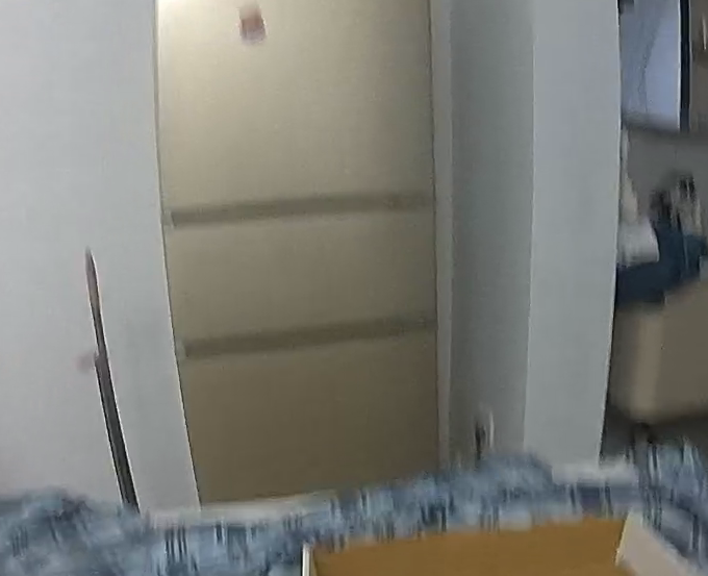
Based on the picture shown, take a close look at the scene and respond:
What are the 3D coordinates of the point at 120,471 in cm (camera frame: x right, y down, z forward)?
(-54.6, 39.8, 136.3)

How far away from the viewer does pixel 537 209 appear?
1.40 m

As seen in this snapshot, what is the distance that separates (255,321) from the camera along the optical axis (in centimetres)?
120.9

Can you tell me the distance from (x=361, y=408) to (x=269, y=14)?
0.80 m

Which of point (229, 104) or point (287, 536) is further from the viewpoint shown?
point (229, 104)

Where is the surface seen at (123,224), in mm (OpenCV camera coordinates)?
(-596, -184, 1590)

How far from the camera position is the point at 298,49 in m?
1.15

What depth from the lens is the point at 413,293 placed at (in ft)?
4.18

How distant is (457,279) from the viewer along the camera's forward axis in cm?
181.9

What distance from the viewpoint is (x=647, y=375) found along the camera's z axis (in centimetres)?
154.2

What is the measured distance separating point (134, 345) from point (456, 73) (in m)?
1.15

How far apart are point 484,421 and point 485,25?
1.07 m

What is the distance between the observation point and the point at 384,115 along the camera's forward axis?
1.21 meters

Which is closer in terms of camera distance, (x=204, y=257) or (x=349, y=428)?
(x=204, y=257)

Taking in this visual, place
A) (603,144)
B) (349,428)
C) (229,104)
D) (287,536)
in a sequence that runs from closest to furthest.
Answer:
(287,536), (229,104), (349,428), (603,144)

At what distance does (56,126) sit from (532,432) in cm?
144.5

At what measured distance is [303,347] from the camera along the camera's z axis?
1.24m

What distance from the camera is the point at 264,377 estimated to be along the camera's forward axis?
4.034 ft

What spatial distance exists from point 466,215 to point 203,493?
1.00 metres

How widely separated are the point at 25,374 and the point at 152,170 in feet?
2.09

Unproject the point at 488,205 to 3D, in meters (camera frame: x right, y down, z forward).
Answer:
(0.338, -0.217, 1.610)

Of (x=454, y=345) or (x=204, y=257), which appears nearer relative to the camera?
(x=204, y=257)

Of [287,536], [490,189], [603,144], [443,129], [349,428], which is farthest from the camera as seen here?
[443,129]
